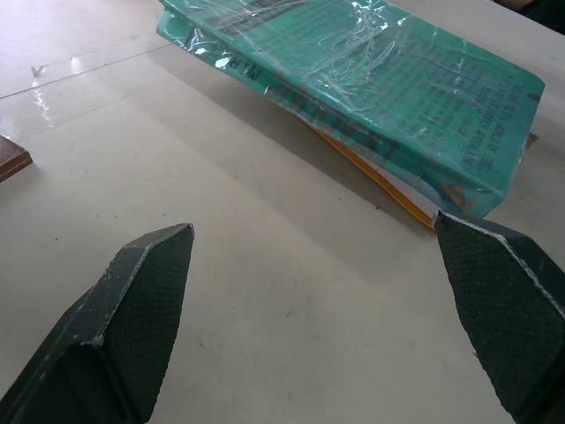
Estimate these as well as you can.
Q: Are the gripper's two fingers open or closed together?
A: Open, spread apart
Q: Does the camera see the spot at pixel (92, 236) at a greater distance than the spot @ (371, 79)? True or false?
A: False
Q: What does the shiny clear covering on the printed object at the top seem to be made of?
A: It seems to be made of thin, clear plastic.
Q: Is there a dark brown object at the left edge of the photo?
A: Yes, the corner of a dark brown object shows at the left edge.
